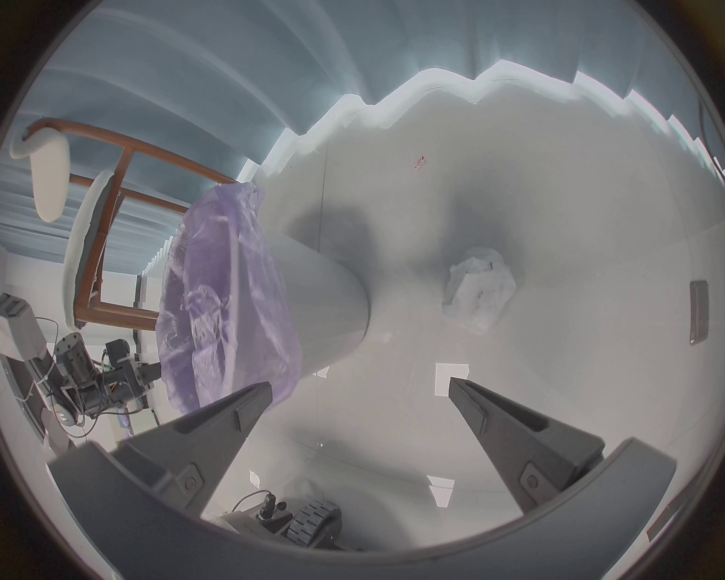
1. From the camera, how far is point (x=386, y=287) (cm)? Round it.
31 centimeters
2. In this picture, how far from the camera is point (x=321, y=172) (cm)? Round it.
41 centimeters
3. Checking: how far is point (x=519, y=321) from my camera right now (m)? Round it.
0.22 meters
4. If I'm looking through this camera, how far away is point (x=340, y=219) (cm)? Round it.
37 centimeters
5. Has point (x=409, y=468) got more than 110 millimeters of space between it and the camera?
Yes
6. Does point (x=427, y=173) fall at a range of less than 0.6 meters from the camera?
Yes
